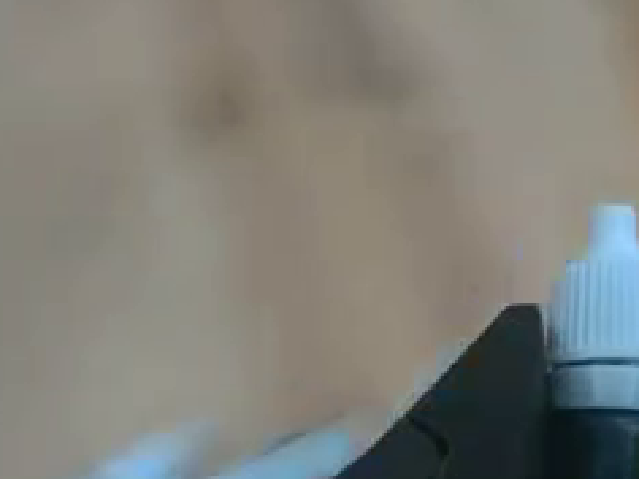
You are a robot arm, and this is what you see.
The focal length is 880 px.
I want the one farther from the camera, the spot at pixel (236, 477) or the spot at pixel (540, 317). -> The spot at pixel (236, 477).
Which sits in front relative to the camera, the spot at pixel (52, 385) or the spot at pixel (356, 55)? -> The spot at pixel (52, 385).
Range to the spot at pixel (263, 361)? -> 24.4 cm.
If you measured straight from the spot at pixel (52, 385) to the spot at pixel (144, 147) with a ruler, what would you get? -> 7.9 cm.
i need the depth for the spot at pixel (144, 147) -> 28.2 cm.
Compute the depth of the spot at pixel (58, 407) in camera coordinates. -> 23.3 cm.
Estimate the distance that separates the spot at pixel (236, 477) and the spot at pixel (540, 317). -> 12.4 cm.
